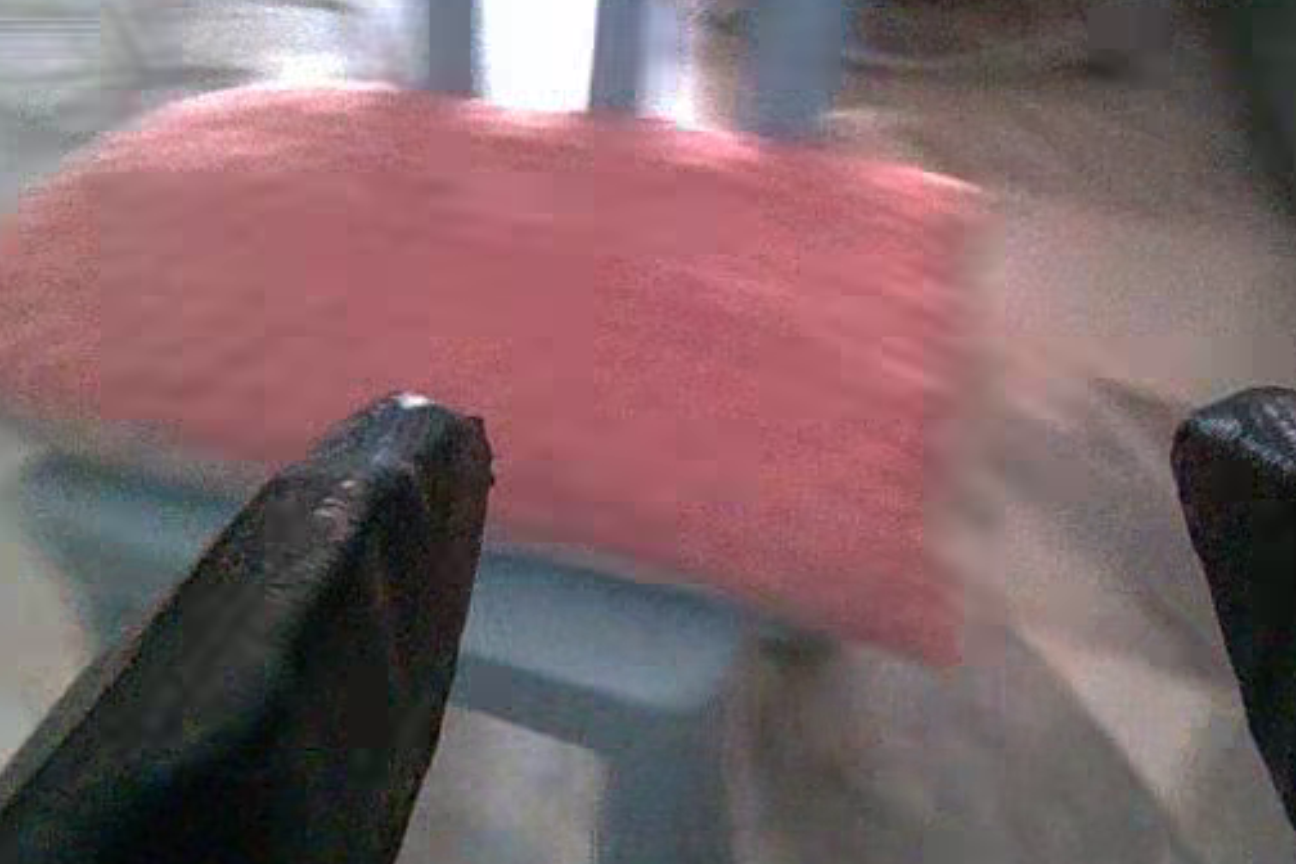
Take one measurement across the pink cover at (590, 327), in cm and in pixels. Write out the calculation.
Physical size ≈ 39.7 cm
Edge pixels: (54, 185), (948, 422)
Size in pixels = sqrt((948 - 54)^2 + (422 - 185)^2) = 925 px
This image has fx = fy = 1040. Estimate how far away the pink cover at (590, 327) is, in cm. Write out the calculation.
Depth = focal length * physical size / size in pixels = 1040 * 39.7 / 925 = 44.6 cm
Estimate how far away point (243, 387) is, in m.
0.38
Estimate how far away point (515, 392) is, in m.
0.39
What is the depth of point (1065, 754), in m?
0.71
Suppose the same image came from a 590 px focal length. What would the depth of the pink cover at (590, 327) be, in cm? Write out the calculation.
Depth = focal length * physical size / size in pixels = 590 * 39.7 / 925 = 25.3 cm
